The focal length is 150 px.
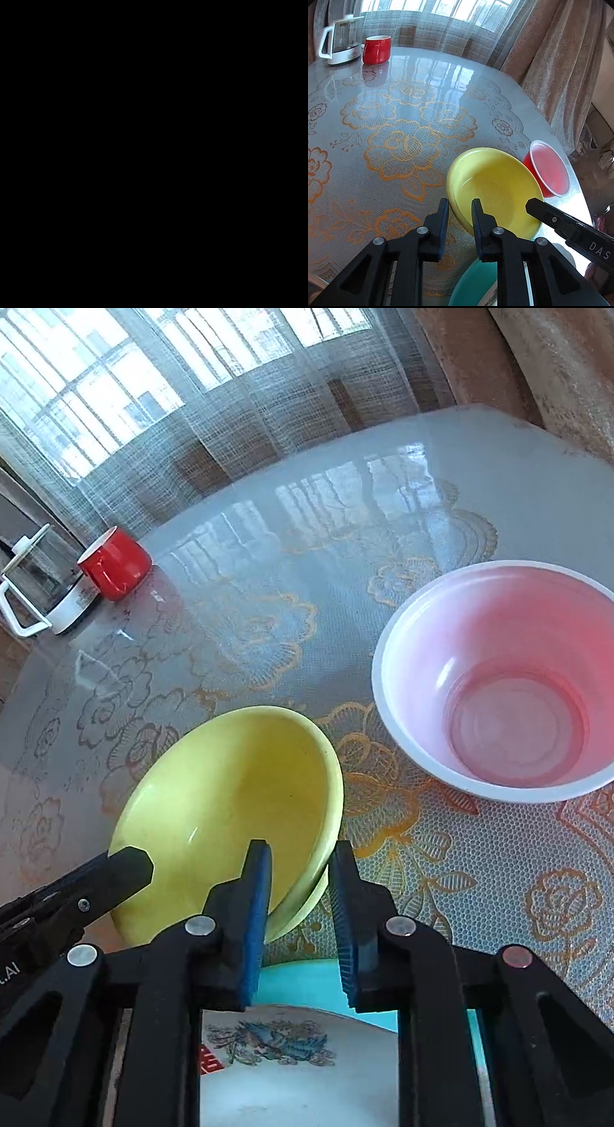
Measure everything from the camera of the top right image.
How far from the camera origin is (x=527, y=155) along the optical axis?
225 millimetres

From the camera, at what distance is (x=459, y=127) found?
0.27 m

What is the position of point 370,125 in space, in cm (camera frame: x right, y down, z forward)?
(-14.7, -4.9, 20.1)

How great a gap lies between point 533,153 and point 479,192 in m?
0.15

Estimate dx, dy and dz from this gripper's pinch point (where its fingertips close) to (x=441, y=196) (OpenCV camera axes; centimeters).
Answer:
(-2.3, 1.1, 5.1)

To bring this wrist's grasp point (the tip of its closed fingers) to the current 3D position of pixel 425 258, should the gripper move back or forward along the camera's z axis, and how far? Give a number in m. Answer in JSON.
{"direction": "back", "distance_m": 0.066}

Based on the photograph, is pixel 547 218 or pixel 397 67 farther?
pixel 397 67

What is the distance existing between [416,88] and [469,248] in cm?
32.7

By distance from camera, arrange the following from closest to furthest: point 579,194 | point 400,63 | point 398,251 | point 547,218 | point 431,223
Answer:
point 398,251 → point 431,223 → point 547,218 → point 579,194 → point 400,63

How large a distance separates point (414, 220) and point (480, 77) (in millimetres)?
502

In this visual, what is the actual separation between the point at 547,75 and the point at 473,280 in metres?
0.93

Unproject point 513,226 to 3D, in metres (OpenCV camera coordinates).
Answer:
(0.063, 0.086, 0.148)

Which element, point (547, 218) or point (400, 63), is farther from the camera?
point (400, 63)

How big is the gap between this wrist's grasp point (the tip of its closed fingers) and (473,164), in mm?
52

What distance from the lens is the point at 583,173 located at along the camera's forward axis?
1509mm

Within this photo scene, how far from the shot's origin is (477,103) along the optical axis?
0.35 metres

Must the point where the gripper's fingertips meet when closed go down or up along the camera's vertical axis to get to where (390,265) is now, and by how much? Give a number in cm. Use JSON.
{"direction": "down", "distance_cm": 1.9}

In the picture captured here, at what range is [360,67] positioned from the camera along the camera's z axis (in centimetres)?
29.4

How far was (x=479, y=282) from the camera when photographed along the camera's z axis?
11.7 centimetres

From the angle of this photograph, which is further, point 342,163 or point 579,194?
point 579,194

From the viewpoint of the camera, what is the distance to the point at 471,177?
17.4 cm

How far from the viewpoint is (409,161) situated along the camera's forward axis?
0.628 feet

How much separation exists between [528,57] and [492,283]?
1.01 m

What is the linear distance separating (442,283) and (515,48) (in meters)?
1.00

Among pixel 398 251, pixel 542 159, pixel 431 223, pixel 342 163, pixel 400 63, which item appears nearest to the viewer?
pixel 398 251

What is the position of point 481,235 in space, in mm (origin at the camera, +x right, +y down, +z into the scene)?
(12, 47, 72)

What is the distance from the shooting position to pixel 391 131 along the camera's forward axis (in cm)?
20.9
